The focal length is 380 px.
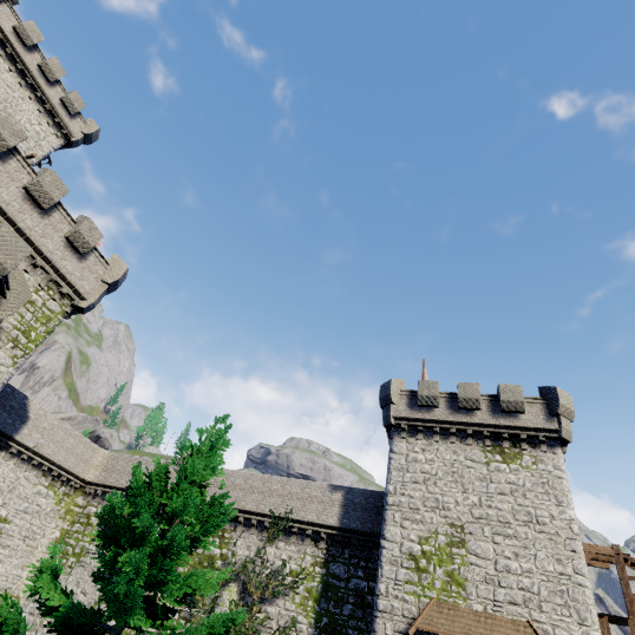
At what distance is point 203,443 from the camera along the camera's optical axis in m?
9.08

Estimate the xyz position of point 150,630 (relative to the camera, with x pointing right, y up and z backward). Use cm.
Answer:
(-300, -563, -696)

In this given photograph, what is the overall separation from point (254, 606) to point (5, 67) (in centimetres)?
4131

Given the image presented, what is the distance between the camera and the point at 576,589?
17.9 m

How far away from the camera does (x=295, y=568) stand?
24013 millimetres

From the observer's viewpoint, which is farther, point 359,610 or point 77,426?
point 77,426

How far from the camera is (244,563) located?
24.9 meters

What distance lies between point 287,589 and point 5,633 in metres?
21.5

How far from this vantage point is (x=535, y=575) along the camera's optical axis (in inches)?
732

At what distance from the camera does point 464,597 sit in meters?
18.7

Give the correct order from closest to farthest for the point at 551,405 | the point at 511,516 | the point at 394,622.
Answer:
the point at 394,622, the point at 511,516, the point at 551,405

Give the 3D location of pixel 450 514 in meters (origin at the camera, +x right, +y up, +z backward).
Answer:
(7.41, -10.90, -21.26)

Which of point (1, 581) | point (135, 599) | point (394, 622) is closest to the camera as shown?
point (135, 599)

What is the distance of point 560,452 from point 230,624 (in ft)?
71.6

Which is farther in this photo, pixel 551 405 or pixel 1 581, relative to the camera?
pixel 1 581

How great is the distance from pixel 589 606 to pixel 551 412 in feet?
30.8

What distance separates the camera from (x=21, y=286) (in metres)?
17.3

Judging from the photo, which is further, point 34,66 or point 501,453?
point 34,66

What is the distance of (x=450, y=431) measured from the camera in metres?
24.0

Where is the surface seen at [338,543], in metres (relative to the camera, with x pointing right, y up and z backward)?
(1.34, -14.25, -24.23)

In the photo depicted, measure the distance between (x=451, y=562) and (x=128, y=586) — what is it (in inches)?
742

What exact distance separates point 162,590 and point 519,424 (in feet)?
73.3

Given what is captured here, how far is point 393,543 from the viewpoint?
21.0 meters
